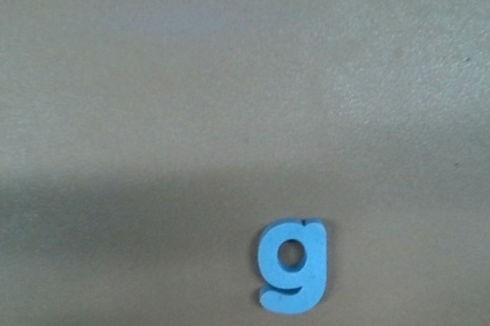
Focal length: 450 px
how wide is the small blue letter, more than 13 millimeters?
Yes
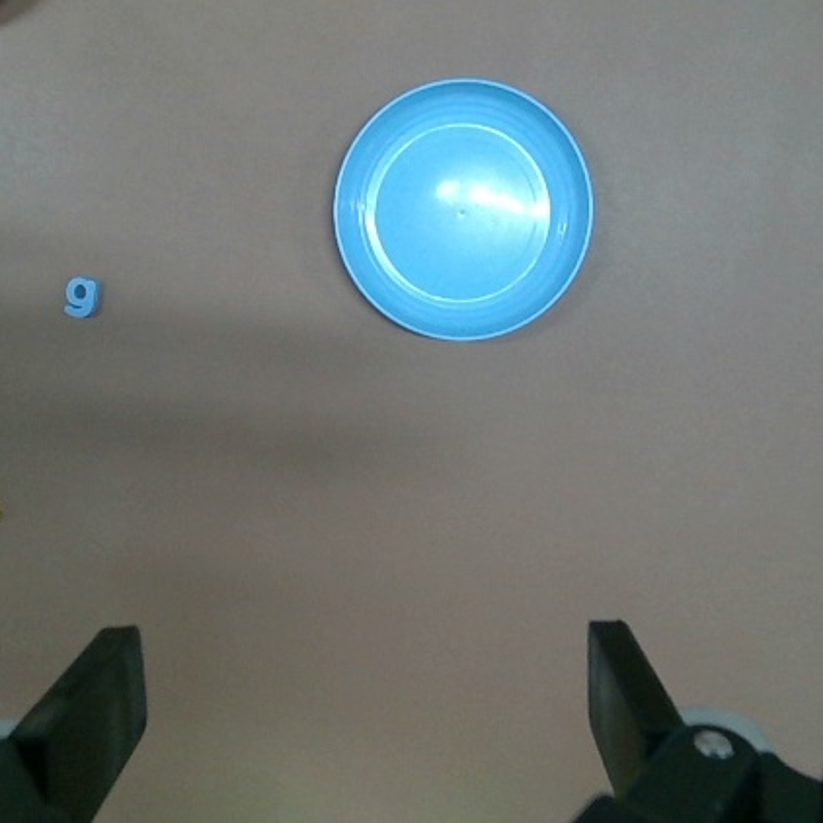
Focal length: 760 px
how wide is the blue plate, more than 100 millimeters?
Yes
